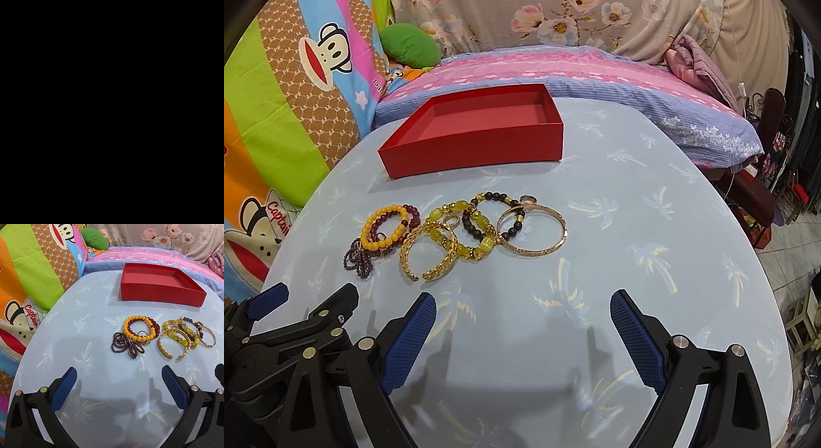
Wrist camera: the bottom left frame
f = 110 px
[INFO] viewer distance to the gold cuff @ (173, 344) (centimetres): 16.6
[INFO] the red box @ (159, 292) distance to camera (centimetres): 22.3
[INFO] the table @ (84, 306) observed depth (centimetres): 26.1
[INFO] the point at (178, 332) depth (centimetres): 17.1
